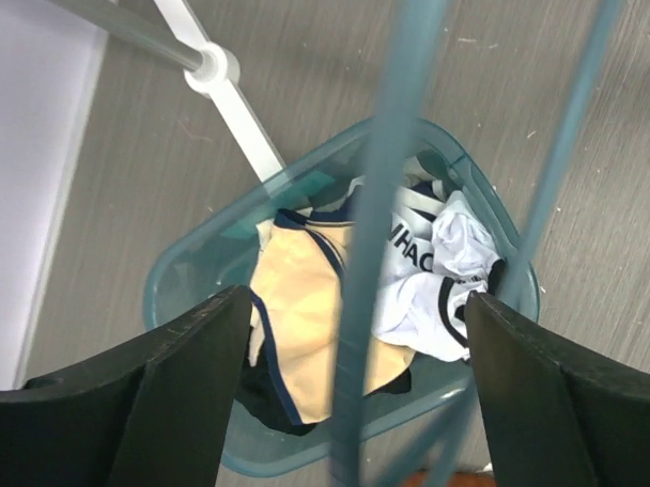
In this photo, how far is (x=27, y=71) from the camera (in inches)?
22.26

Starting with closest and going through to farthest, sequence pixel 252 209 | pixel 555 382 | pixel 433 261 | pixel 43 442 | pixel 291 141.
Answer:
pixel 43 442 → pixel 555 382 → pixel 433 261 → pixel 252 209 → pixel 291 141

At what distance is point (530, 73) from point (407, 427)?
380 mm

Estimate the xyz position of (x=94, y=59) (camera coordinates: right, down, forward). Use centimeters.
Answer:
(-29.3, -23.6, 61.2)

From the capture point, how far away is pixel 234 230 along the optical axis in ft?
1.579

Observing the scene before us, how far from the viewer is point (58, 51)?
58.8 centimetres

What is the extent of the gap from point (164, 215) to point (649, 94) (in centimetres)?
53.4

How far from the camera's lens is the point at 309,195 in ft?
1.562

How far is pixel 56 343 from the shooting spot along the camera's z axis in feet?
2.131

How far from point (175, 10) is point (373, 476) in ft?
1.871

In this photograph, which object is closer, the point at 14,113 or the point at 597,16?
the point at 597,16

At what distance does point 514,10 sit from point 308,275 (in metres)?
0.324

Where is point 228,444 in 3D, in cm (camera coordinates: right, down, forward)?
(-9.5, 20.1, 46.7)

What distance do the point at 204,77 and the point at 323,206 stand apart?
0.649 feet

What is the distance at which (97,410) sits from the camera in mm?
68

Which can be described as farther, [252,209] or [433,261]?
[252,209]

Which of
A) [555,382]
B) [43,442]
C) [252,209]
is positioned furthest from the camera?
[252,209]

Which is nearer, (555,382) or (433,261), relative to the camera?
(555,382)

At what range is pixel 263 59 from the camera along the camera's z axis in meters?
0.528

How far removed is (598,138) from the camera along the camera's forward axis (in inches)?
16.16

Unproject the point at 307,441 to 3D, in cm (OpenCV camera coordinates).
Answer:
(-1.6, 18.9, 44.0)

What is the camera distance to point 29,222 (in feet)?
2.075

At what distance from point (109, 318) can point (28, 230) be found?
0.162 m
